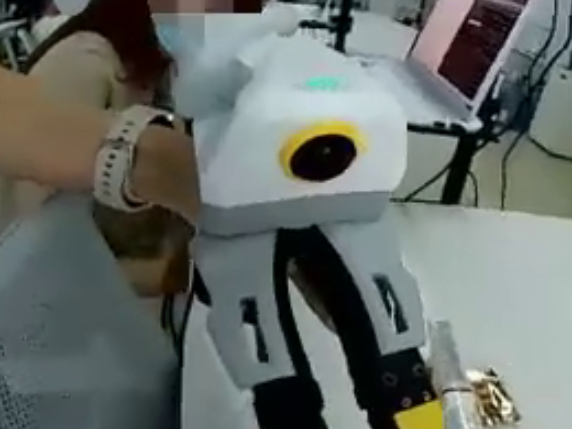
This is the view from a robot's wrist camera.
Which has the larger distance to the camera, the surface at (366,372) or the surface at (533,159)? Reply in plain English. -> My answer is the surface at (533,159).
How far into the scene is the surface at (161,234), counting from the camera (m)? Reply in plain English. -> The camera is 0.740 meters from the surface at (161,234).
If I drew a straight line from the surface at (366,372) to the surface at (269,144), how long would it be (m)? Reply in plain English. -> approx 0.090 meters
Quick one: depth of the surface at (102,346) (m)? Reply in plain English. -> It's about 0.305 meters away.
Compute the norm of the vector from the surface at (177,353) to the surface at (533,159). Measure in m. Reply in plain English. -> Looks like 3.372 meters.
Guess how far the surface at (269,144) is from the lens. Measure in m. Reply in plain English. -> 0.147 meters from the camera.
Quick one: depth of the surface at (177,353) (m)? Reply in plain English. -> I'd estimate 0.381 meters.
Estimate the distance from the camera to the surface at (229,260). Measure in m. Reply in plain English. -> The surface at (229,260) sits about 0.177 meters away.
